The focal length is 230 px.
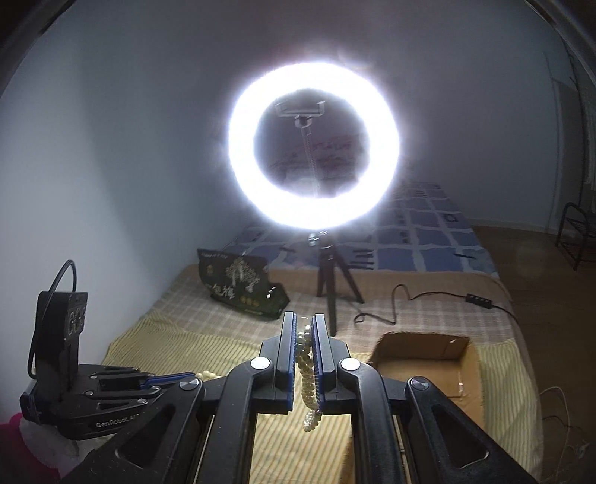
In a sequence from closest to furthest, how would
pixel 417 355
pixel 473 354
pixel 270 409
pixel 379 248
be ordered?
pixel 270 409, pixel 473 354, pixel 417 355, pixel 379 248

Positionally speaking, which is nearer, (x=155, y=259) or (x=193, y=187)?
(x=155, y=259)

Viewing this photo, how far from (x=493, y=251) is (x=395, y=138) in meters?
1.35

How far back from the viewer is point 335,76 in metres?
0.23

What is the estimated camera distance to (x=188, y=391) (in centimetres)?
6.2

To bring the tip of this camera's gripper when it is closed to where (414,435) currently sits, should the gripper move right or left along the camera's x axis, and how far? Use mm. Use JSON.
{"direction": "right", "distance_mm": 34}

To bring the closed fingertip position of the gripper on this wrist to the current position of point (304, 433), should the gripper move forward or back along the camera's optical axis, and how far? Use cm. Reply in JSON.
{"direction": "forward", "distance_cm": 13.9}

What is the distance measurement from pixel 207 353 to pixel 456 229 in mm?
918

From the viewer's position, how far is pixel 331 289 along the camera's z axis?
42.9 cm

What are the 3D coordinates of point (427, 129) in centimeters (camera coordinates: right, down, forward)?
(83.3, -84.2, 114.9)

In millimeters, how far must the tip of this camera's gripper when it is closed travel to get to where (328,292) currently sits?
309

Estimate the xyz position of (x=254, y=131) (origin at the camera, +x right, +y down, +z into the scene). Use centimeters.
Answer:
(-7.2, -20.0, 31.5)

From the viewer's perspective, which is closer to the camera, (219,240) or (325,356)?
(325,356)

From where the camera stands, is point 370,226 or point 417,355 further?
point 370,226

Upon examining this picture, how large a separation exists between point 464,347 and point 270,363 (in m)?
0.37

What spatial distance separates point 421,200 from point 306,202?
92.8 centimetres

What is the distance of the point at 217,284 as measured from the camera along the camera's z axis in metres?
0.55

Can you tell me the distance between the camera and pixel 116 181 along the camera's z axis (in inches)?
18.35

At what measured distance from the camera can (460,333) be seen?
1.160 feet

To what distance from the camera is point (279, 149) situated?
1.097ft

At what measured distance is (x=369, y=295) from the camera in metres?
0.51

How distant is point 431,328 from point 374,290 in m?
0.17

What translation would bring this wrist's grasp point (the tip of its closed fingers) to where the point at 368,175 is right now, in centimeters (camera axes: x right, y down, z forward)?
(9.8, -15.9, 17.9)

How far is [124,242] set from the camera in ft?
1.68

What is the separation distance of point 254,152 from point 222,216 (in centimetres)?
64.4

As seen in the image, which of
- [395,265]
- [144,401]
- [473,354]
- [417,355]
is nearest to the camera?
[144,401]

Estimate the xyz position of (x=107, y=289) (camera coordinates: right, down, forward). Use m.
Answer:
(-0.527, 0.083, 0.458)
